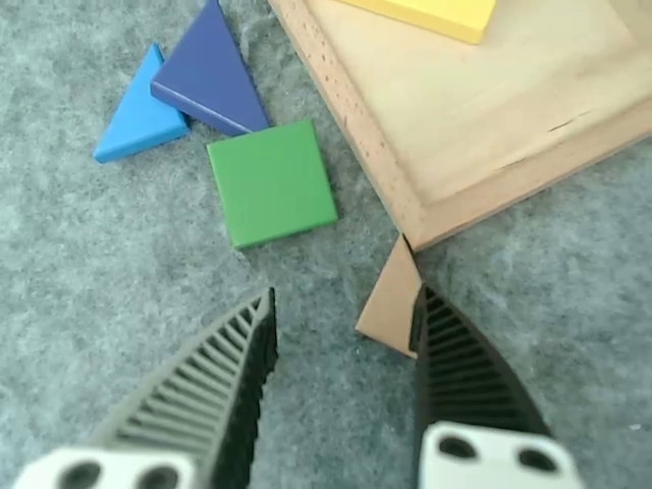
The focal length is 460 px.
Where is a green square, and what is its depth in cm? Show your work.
Pixel: (272, 183)
Edge pixels: (220, 197), (325, 168)
Size in pixels = √((325 - 220)² + (197 - 168)²) = 109 px
True size ≈ 3.1 cm
Depth = focal length × true size / size in pixels = 460 × 3.1 / 109 = 13.1 cm
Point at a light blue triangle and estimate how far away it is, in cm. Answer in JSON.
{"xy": [137, 113], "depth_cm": 14.8}
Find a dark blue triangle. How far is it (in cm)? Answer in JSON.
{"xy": [209, 77], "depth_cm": 14.5}
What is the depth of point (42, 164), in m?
0.151
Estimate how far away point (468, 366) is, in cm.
10.1
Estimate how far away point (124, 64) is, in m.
0.158
